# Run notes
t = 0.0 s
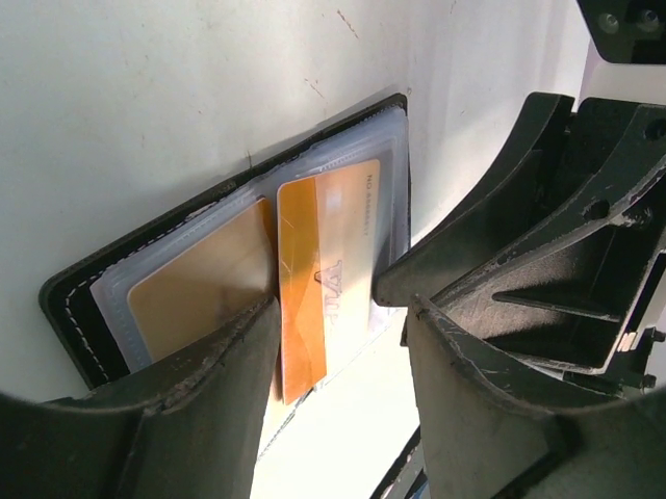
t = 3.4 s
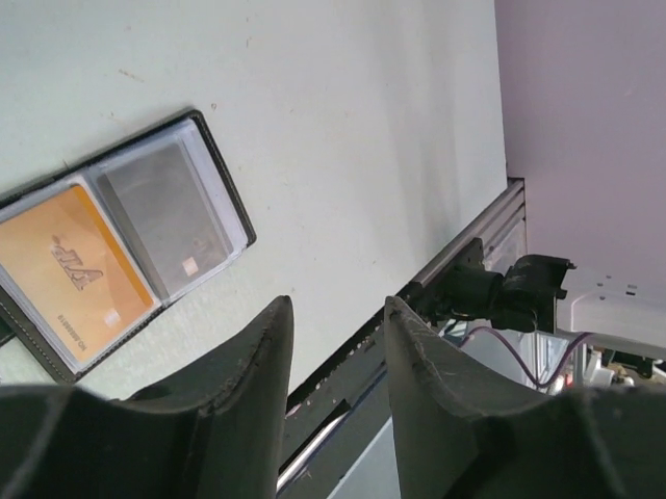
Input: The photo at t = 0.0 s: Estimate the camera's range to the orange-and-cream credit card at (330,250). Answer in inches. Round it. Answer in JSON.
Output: {"estimate_in": 6}
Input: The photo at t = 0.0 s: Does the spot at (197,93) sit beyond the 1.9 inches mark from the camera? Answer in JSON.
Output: {"estimate": true}
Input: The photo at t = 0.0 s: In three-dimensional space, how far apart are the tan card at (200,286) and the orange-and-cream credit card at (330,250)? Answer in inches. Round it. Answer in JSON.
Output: {"estimate_in": 2}
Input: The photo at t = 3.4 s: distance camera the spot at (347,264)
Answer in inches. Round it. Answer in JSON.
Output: {"estimate_in": 17}
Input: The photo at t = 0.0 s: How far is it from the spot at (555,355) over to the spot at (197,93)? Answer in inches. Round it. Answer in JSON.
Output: {"estimate_in": 6}
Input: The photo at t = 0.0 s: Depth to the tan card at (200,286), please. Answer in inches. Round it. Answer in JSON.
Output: {"estimate_in": 5}
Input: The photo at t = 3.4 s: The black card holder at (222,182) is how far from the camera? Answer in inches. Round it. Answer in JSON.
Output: {"estimate_in": 12}
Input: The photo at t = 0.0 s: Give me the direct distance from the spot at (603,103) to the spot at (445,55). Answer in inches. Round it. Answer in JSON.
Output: {"estimate_in": 3}
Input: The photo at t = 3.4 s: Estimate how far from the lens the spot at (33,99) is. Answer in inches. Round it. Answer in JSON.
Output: {"estimate_in": 9}
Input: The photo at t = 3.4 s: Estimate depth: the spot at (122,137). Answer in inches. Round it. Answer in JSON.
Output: {"estimate_in": 10}
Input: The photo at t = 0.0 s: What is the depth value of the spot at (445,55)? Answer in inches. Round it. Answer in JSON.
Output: {"estimate_in": 9}
